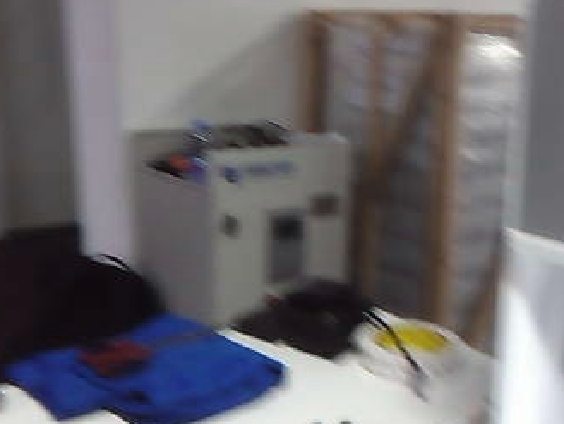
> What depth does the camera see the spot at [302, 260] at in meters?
2.23 m.
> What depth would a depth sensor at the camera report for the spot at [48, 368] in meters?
0.78 m.
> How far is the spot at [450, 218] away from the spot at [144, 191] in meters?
0.89 m.
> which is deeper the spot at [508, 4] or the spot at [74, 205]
The spot at [74, 205].
